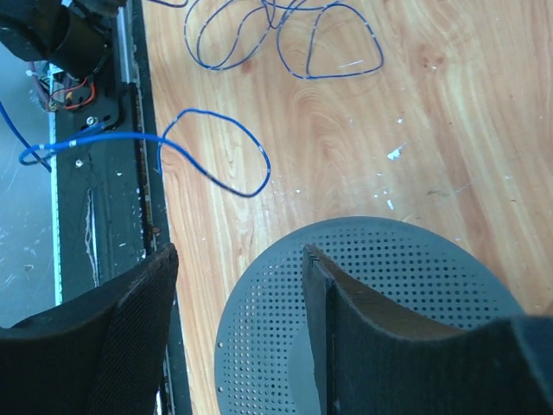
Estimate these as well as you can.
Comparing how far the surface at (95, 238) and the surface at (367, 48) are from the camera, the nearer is the surface at (367, 48).
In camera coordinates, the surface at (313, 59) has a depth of 35.0cm.
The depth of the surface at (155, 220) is 39.0cm.
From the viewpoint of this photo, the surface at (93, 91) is 42.9cm away.
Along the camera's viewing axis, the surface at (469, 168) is 29.0cm out.
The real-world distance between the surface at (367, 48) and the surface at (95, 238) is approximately 33.9cm.
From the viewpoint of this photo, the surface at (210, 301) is 34.5cm away.
